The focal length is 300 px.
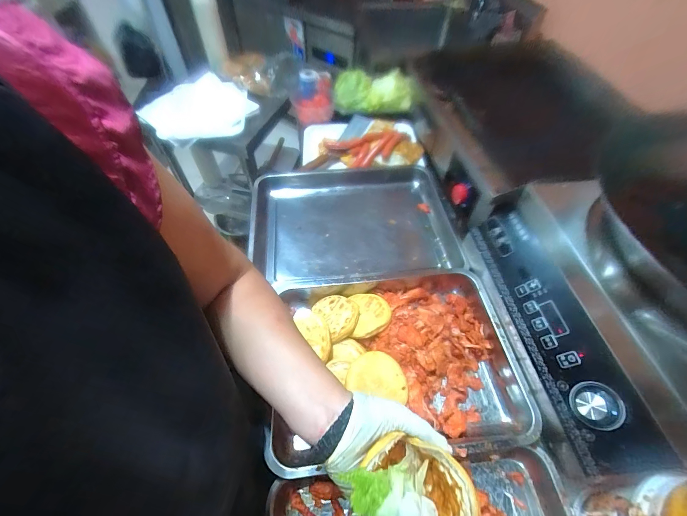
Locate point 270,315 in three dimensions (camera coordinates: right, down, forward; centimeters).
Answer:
(-8.3, 6.5, 34.7)

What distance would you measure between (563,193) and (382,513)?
0.599m

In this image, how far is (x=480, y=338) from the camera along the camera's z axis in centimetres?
54.0

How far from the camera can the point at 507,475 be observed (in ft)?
1.450

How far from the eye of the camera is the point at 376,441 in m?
0.299

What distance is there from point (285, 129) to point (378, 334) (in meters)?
1.598

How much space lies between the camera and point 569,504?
40.2 cm

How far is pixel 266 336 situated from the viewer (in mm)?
331

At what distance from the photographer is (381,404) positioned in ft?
1.060

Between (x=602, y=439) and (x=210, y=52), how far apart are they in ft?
5.186

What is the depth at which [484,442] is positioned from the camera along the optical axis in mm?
423

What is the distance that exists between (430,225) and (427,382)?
41.1 cm

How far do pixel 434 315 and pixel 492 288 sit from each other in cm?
11.9

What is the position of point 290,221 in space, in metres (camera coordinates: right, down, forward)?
(-0.131, -0.091, 0.755)

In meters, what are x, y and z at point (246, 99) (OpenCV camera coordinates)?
(-0.384, -0.627, 1.200)

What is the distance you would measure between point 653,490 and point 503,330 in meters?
0.242

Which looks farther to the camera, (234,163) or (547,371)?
(234,163)

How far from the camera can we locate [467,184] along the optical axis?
71.7 cm

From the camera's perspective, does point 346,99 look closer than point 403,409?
No

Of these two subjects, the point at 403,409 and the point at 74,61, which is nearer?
the point at 74,61

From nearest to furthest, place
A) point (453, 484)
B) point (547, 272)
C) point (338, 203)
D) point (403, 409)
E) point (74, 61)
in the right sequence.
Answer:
1. point (74, 61)
2. point (453, 484)
3. point (403, 409)
4. point (547, 272)
5. point (338, 203)

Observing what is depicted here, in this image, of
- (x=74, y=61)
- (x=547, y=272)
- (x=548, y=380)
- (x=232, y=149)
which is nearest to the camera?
(x=74, y=61)

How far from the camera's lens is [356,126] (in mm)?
1117
